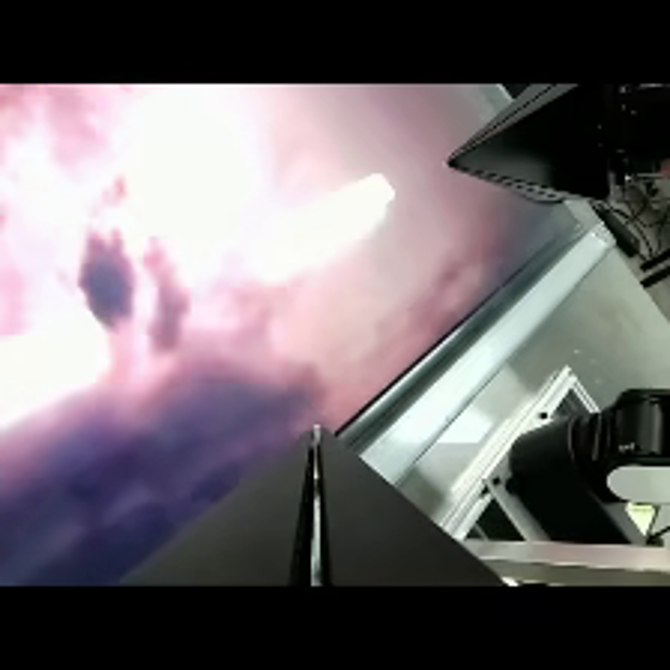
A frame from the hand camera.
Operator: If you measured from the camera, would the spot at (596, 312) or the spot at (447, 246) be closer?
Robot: Between the spot at (447, 246) and the spot at (596, 312), the nearer to the camera turns out to be the spot at (447, 246).
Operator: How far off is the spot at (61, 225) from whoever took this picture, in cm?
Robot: The z-distance from the camera to the spot at (61, 225) is 53.1 cm.
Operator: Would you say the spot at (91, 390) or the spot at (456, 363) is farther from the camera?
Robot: Between the spot at (91, 390) and the spot at (456, 363), the one lying at greater depth is the spot at (456, 363).
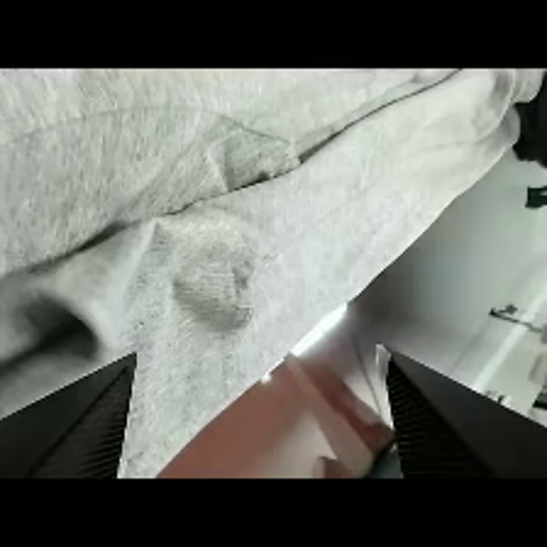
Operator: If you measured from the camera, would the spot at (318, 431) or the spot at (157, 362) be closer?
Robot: Between the spot at (157, 362) and the spot at (318, 431), the nearer to the camera turns out to be the spot at (157, 362).
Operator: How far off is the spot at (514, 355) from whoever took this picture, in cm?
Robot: The z-distance from the camera to the spot at (514, 355) is 92.4 cm.
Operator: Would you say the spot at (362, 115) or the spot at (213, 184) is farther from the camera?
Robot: Between the spot at (362, 115) and the spot at (213, 184), the one lying at greater depth is the spot at (362, 115).
